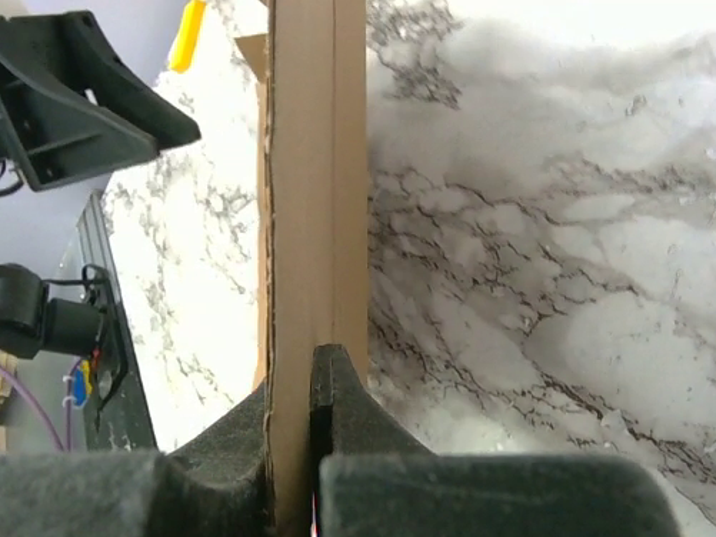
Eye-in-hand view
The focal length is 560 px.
### the camera and point x=376, y=252 more than 60 cm apart?
No.

### Let me know the depth of point x=633, y=227.
23.3 cm.

### Measure how much further back point x=235, y=252 is relative to point x=595, y=524.
44.6 cm.

### What's the depth to point x=126, y=33?
75.0 cm.

### How far from the camera would you say point x=93, y=374 is?
63.6 cm.

### What's the depth to point x=5, y=300?
56.0 cm.

### How far apart, point to point, are point x=126, y=33 and point x=5, y=300?
40.1 cm.

